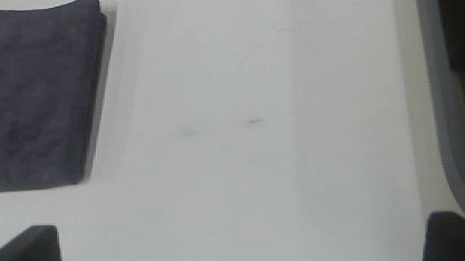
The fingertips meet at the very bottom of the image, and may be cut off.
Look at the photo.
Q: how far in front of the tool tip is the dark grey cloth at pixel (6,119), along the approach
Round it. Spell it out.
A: Thirty-four centimetres
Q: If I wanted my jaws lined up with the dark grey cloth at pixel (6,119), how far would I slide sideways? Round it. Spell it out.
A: Nineteen centimetres to the left
